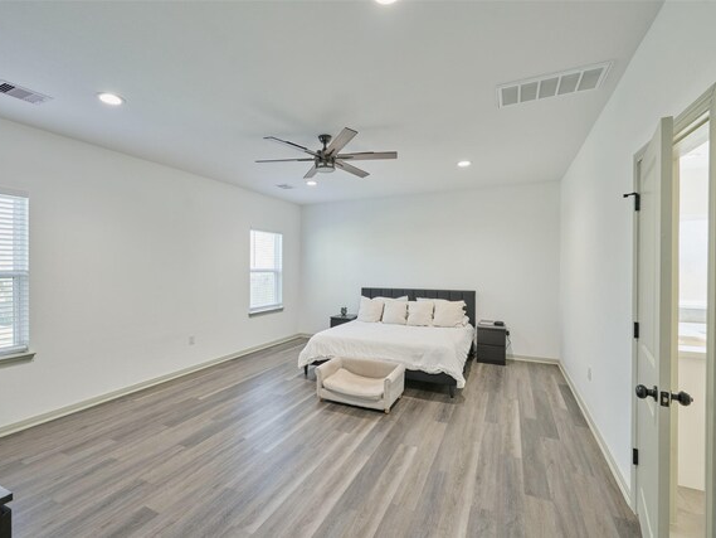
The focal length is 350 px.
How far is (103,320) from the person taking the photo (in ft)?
12.0

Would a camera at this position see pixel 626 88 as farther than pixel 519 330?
No

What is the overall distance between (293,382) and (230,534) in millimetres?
2471

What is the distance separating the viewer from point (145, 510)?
2038 millimetres

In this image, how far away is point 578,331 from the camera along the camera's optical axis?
3882 mm

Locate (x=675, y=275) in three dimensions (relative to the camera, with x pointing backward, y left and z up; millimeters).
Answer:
(-1611, -1413, -29)

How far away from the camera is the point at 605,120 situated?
9.31ft

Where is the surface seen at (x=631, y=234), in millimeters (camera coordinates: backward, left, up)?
(-2219, -1685, 210)

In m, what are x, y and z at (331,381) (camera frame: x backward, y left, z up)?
(-3.76, 0.30, -1.22)

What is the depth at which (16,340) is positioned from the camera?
302cm

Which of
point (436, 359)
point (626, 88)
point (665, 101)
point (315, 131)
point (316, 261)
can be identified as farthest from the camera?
point (316, 261)

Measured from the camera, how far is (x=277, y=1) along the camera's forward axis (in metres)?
1.67

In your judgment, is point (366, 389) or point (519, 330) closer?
point (366, 389)

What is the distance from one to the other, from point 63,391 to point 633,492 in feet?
15.4

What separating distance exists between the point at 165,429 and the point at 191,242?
250cm

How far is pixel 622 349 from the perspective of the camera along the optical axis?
2386 millimetres

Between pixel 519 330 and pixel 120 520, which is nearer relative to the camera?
pixel 120 520

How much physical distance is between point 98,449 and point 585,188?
16.4ft

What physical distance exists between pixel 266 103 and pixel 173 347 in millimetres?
3375

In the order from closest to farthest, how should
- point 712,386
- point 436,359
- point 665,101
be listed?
point 712,386 < point 665,101 < point 436,359

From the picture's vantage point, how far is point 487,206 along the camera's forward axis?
5.68 metres

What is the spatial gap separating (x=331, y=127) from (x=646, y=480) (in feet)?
10.5

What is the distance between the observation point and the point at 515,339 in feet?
18.1
